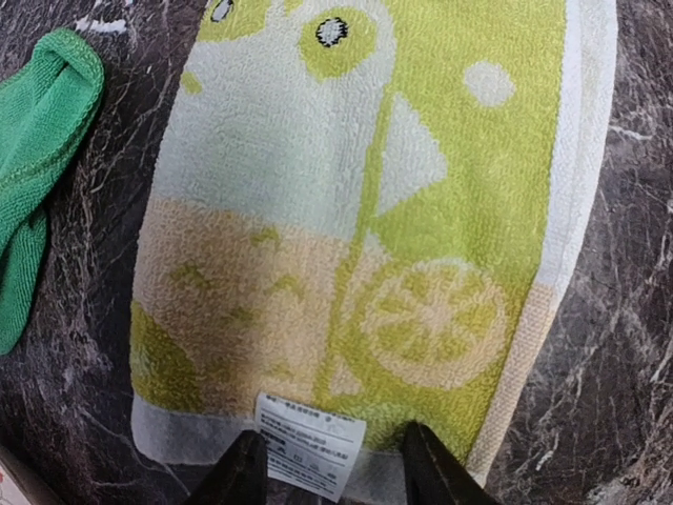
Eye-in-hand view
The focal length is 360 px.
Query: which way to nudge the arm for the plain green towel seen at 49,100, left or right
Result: Left
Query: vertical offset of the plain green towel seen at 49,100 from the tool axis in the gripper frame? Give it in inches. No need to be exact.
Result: Up by 4 in
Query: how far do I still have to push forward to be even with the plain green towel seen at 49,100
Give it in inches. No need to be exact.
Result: 2 in
